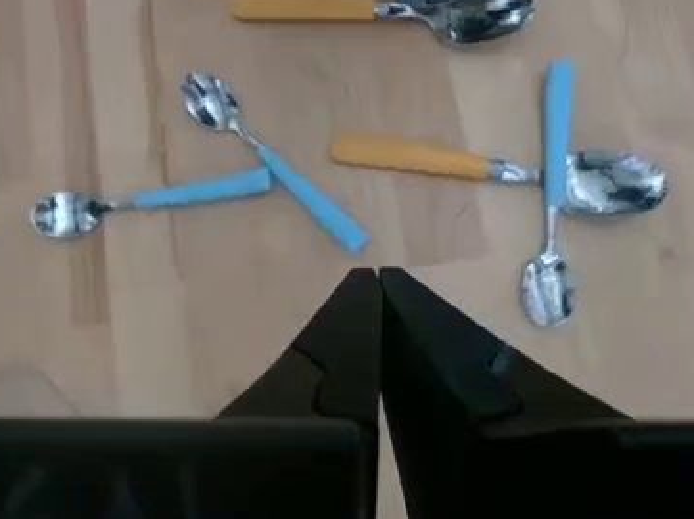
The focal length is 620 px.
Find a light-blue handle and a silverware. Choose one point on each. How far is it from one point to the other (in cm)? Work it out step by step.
Light-blue handle: pixel (330, 213), depth: about 37.6 cm
Silverware: pixel (209, 102), depth: about 39.5 cm
Gap across the image: about 10.3 cm
Depth gap = 39.5 - 37.6 = 1.9 cm
Total distance = sqrt(gap across the image^2 + depth gap^2) = sqrt(10.3^2 + 1.9^2) = 10.5 cm
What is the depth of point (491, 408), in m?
0.06
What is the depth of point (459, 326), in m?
0.08
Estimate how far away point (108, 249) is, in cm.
39.6
